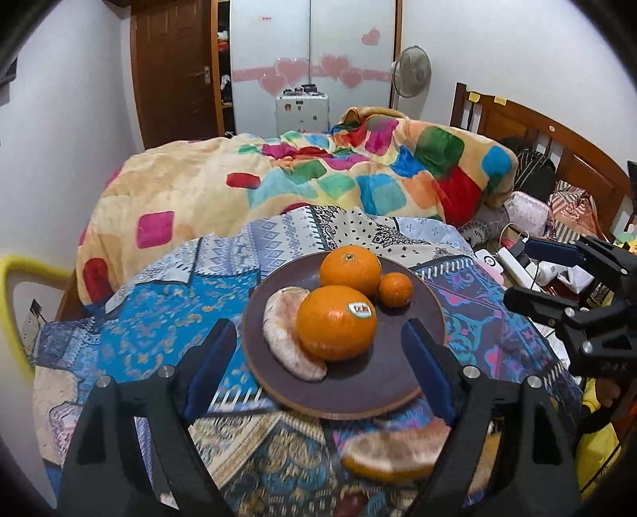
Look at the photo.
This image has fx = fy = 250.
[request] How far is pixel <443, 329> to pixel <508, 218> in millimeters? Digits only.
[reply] 706
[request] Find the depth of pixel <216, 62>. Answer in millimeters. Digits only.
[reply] 1220
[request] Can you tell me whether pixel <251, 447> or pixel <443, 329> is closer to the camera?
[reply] pixel <251, 447>
